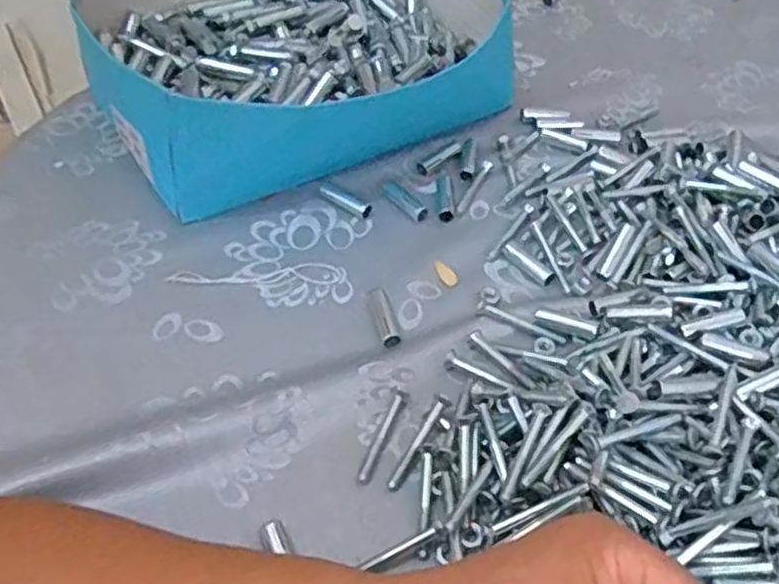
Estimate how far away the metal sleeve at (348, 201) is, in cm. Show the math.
Opposite edges: (319, 187), (370, 214)
Actual span ≈ 4.0 cm
Apparent span = √((370 − 319)² + (214 − 187)²) = 58 px
Focal length ≈ 750 px
Distance from the camera = focal length × actual span ÷ apparent span = 750 × 4.0 ÷ 58 = 51.7 cm
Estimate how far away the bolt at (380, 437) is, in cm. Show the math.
Opposite edges: (403, 390), (360, 485)
Actual span ≈ 5.5 cm
Apparent span = √((403 − 360)² + (485 − 390)²) = 104 px
Distance from the camera = focal length × actual span ÷ apparent span = 750 × 5.5 ÷ 104 = 39.7 cm
